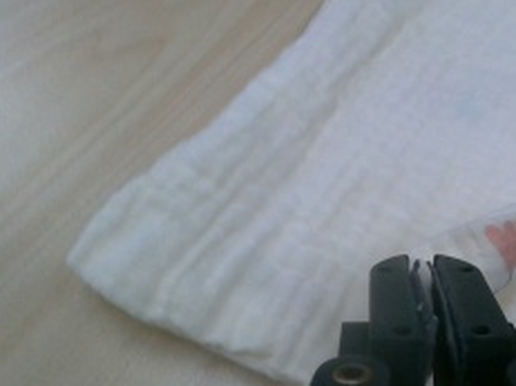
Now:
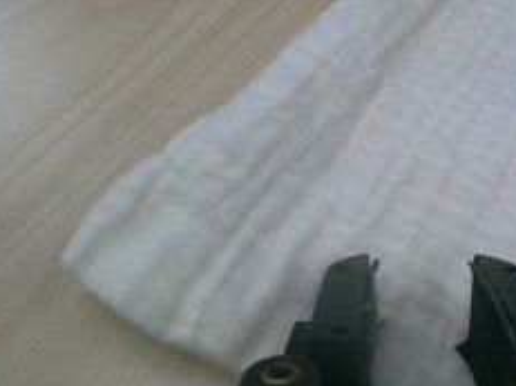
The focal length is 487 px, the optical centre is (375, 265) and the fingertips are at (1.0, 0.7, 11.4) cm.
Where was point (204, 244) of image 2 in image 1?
[177, 242]
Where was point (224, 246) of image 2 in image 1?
[194, 244]
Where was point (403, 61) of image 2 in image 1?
[356, 87]
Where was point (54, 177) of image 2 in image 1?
[64, 197]
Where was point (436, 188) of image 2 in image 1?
[380, 194]
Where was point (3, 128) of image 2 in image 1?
[19, 158]
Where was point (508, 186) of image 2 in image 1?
[444, 191]
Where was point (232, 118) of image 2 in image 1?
[204, 142]
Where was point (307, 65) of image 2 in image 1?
[267, 95]
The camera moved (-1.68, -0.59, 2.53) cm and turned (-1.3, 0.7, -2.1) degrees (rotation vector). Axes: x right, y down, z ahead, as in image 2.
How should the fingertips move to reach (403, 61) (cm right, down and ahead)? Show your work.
Same point in image 1: (356, 87)
Lens distortion: small
With the camera's turn undone = (356, 87) rotated by (1.3, -0.7, 2.1) degrees = (357, 74)
Parallax in x = 357 - 403 = -46 px
Pixels from centre = 357 - 375 = -18 px
Depth = (focal length * move right - pixels from centre * move ahead) / parallax = (487 * (-1.68) - (-18) * 2.53) / (-46) = (-818.16 - (-45.54)) / (-46) = -772.62 / (-46) = 16.8 cm
Right of the camera = (x - centre x) * depth / focal length = (403 - 375) * 16.8 / 487 = 1.0 cm
Down from the camera = (y - centre y) * depth / focal length = (61 - 265) * 16.8 / 487 = -7.0 cm
From the fingertips = (right, down, depth) - fingertips = (1.0, -7.0, 16.8) - (1.0, 0.7, 11.4) = (0.0, -7.7, 5.4) cm
Between the fingers? no
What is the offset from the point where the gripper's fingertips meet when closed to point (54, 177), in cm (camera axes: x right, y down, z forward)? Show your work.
Same point in image 1: (64, 197)
Lens distortion: small
With the camera's turn undone = (64, 197) rotated by (1.3, -0.7, 2.1) degrees = (57, 174)
Parallax in x = 57 - 54 = 3 px, too small to triangulate
Depth by eye ~ 12.2 cm
Right of the camera = (x - centre x) * depth / focal length = (54 - 375) * 12.2 / 487 = -8.0 cm
Down from the camera = (y - centre y) * depth / focal length = (177 - 265) * 12.2 / 487 = -2.2 cm
From the fingertips = (right, down, depth) - fingertips = (-8.0, -2.2, 12.2) - (1.0, 0.7, 11.4) = (-9.0, -2.9, 0.8) cm
Between the fingers? no
